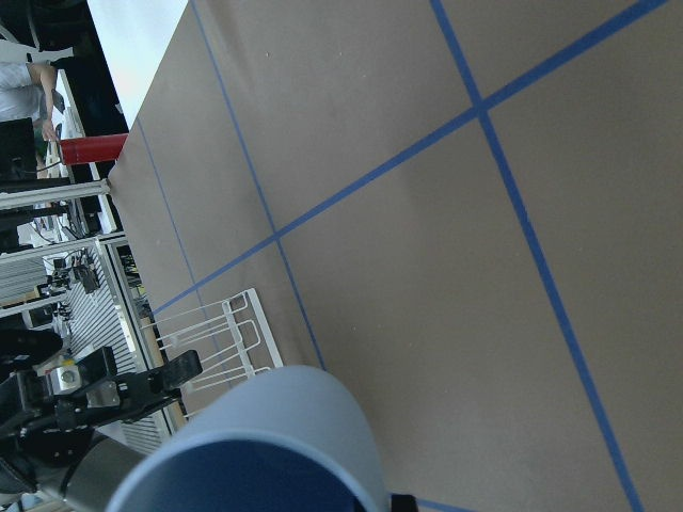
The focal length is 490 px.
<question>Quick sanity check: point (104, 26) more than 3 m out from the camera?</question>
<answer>no</answer>
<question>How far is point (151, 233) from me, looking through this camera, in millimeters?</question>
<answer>It's roughly 1206 mm from the lens.</answer>
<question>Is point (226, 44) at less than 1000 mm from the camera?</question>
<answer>yes</answer>
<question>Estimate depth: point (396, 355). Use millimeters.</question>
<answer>Somewhere near 587 mm.</answer>
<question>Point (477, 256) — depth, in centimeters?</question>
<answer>About 45.8 cm from the camera.</answer>
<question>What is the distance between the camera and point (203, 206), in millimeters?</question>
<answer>About 922 mm from the camera.</answer>
